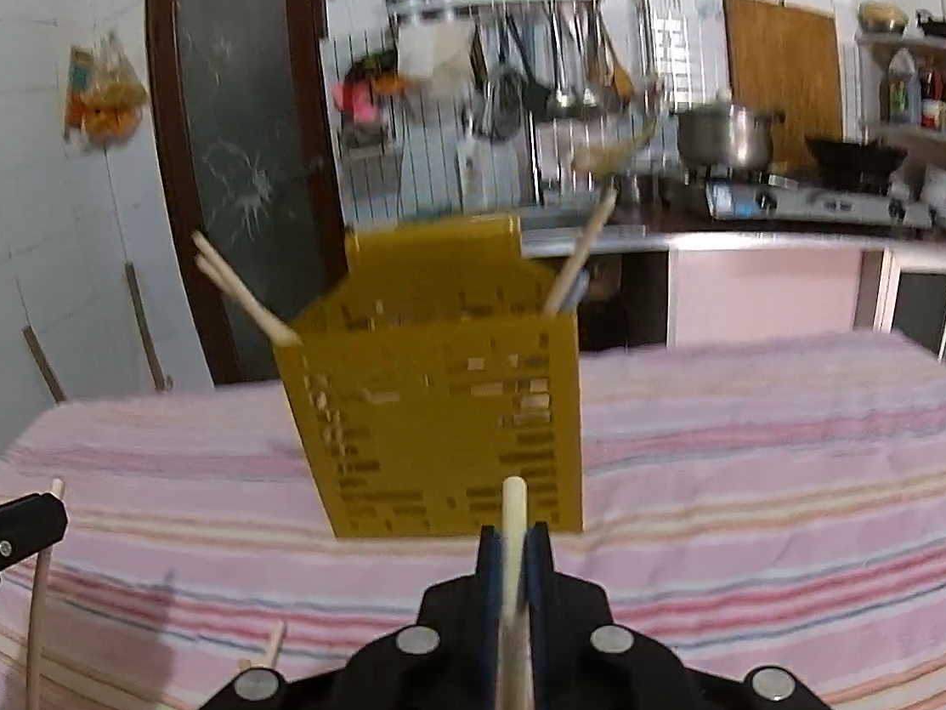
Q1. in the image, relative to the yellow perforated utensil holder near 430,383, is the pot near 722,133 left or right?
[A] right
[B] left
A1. A

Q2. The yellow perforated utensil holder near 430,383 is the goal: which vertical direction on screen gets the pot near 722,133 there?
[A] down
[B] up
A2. A

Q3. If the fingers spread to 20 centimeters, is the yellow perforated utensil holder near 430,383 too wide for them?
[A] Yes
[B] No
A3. B

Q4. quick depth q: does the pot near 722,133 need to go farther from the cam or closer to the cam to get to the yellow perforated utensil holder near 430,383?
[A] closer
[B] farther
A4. A

